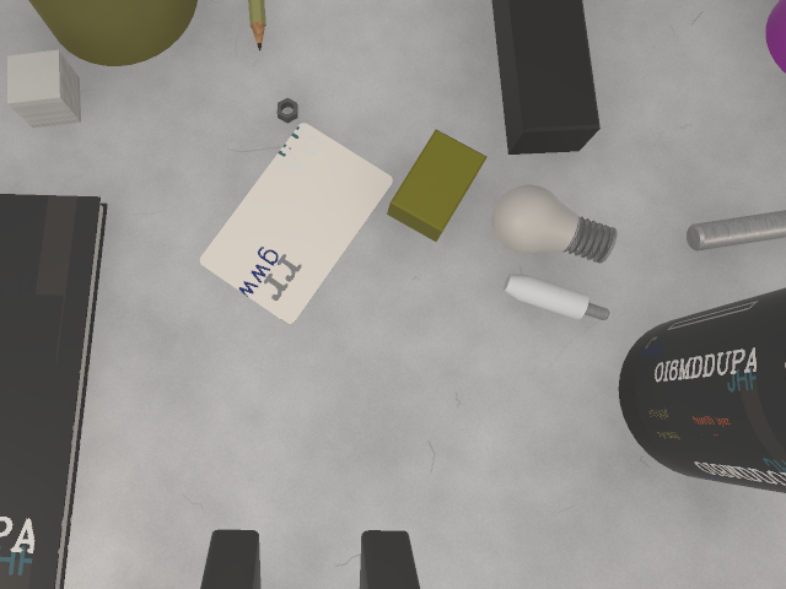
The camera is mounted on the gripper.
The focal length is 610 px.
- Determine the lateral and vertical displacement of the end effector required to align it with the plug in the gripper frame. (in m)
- right by 0.105 m and up by 0.001 m
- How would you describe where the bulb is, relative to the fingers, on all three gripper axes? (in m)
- right by 0.099 m, up by 0.032 m and forward by 0.153 m
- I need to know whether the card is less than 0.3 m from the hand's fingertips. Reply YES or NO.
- YES
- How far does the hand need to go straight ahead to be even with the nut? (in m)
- about 0.214 m
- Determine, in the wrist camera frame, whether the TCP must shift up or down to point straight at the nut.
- up
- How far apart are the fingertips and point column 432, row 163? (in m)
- about 0.195 m
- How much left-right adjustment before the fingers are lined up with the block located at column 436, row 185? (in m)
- right by 0.056 m
